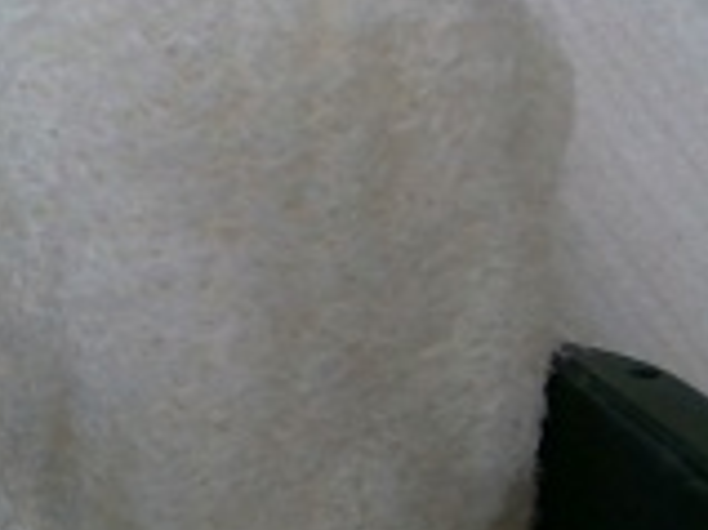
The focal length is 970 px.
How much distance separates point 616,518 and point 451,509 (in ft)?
0.053

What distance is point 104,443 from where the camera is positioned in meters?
0.071

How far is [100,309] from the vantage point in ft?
0.230

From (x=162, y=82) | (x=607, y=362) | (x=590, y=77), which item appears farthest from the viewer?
(x=590, y=77)

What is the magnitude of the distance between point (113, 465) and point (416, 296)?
0.087ft

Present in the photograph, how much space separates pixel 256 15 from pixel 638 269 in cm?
7.3

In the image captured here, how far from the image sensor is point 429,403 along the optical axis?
0.079 meters

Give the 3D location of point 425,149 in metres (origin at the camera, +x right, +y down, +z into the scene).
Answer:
(0.005, -0.008, 0.076)

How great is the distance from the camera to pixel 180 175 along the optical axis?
0.069 meters

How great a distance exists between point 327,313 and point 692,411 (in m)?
0.034

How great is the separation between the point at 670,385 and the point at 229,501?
43mm

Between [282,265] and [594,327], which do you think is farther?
[594,327]

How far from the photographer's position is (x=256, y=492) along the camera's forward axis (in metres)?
0.073

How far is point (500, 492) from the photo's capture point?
8.4 centimetres

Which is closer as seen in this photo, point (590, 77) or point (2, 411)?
point (2, 411)

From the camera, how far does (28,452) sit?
0.072 meters

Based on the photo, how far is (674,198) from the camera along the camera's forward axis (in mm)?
127

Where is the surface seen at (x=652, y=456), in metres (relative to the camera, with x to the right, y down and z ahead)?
(0.023, 0.016, 0.084)

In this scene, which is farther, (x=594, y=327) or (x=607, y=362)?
(x=594, y=327)

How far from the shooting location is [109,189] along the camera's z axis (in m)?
0.069

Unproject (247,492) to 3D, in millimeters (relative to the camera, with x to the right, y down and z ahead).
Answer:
(-8, 17, 73)

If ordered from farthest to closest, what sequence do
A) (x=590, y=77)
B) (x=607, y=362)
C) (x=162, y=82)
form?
(x=590, y=77)
(x=607, y=362)
(x=162, y=82)
